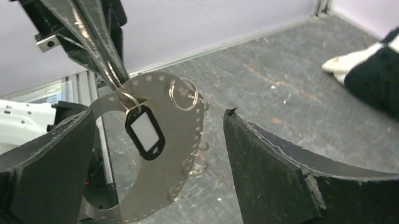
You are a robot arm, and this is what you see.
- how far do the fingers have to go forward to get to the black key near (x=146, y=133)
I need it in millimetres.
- 10 mm
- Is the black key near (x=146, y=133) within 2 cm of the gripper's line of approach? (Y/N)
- N
